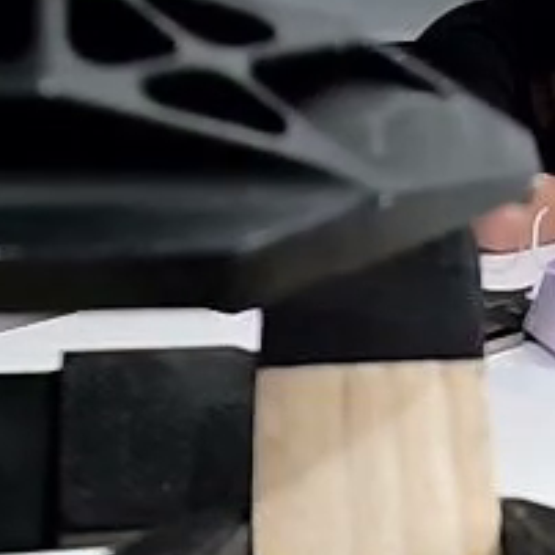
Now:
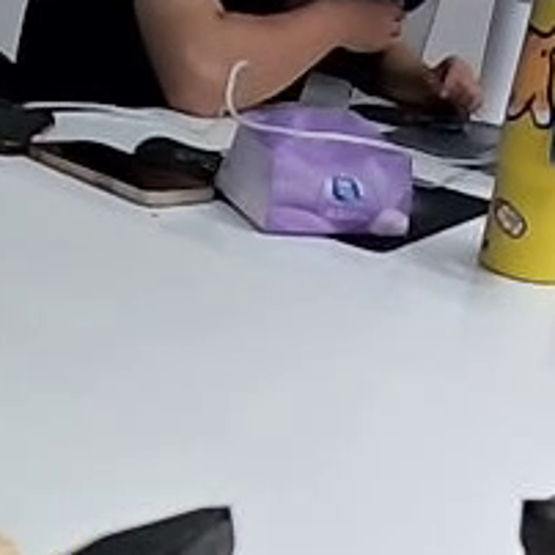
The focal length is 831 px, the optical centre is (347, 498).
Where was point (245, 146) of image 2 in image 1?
[554, 293]
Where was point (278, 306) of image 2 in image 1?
out of view
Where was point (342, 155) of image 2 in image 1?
out of view
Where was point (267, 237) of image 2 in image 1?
out of view
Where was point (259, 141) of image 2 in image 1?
out of view
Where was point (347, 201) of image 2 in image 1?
out of view
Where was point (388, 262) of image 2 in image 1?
out of view
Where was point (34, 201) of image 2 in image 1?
hidden
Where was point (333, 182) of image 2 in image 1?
out of view
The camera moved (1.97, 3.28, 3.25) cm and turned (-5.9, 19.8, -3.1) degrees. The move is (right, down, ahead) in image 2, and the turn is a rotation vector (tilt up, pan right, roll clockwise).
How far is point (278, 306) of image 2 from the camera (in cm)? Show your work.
Match in image 1: out of view, so can't triangulate
Depth ≈ 47.7 cm
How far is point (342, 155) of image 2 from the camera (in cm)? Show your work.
Match in image 1: out of view, so can't triangulate
Depth ≈ 60.0 cm
